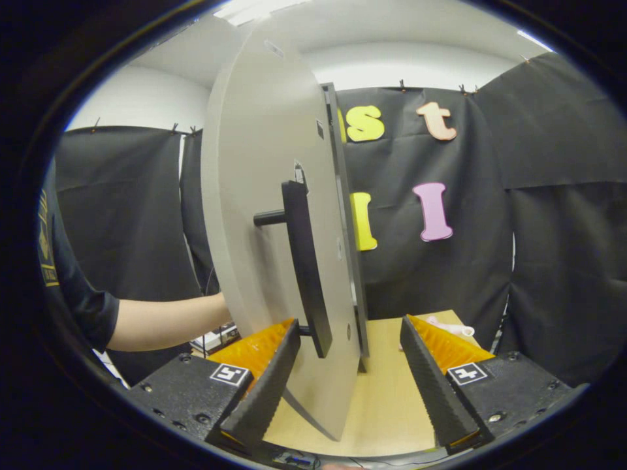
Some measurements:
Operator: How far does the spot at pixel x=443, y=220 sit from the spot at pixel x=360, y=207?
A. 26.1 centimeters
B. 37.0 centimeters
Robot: A
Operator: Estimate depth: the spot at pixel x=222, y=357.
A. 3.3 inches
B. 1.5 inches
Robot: A
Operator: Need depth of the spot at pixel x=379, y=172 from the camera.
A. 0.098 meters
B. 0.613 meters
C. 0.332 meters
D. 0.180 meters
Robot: B
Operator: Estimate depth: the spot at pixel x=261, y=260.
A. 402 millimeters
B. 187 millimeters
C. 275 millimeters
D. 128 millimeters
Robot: D
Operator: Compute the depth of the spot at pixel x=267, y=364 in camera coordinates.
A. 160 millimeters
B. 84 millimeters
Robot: B
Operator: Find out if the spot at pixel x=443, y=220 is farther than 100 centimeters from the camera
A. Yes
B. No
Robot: B
